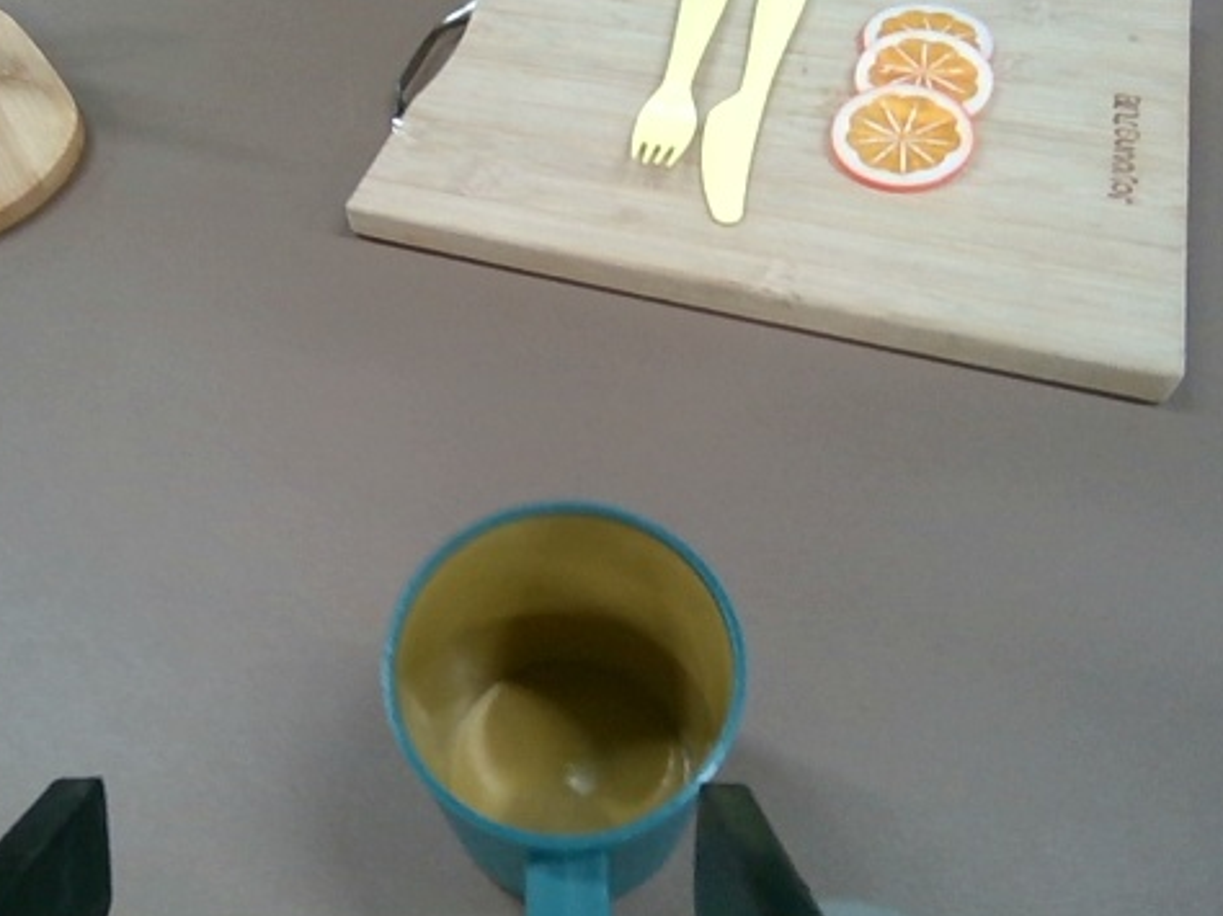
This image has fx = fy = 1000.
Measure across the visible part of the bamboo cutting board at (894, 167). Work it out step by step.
Physical size ≈ 32.6 cm
Edge pixels: (407, 117), (1185, 198)
Size in the image = √((1185 - 407)² + (198 - 117)²) = 782 px
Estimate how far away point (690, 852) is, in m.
0.292
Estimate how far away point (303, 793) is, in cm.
31.4
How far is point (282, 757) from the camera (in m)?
0.321
